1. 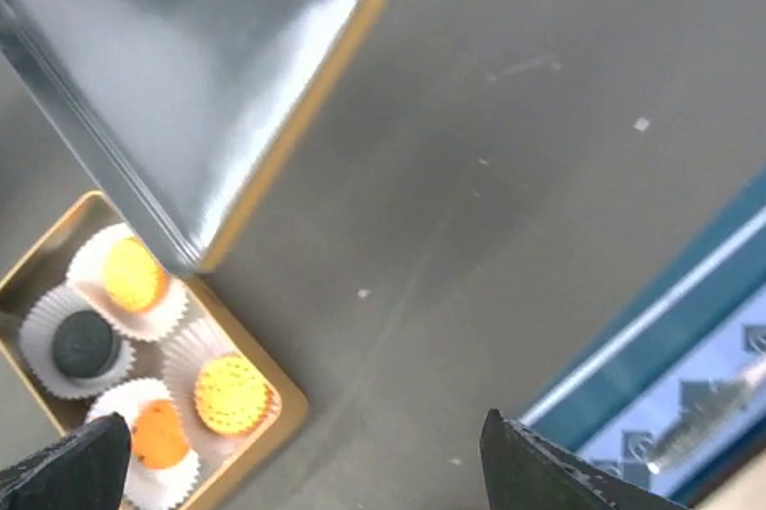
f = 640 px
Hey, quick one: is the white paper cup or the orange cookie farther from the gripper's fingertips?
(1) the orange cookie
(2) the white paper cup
(2)
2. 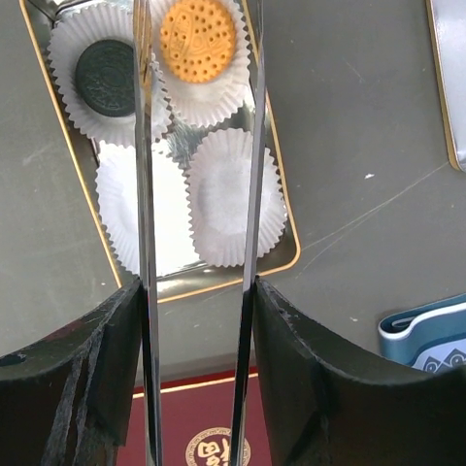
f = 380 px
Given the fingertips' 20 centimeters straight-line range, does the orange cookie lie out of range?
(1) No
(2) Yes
(1)
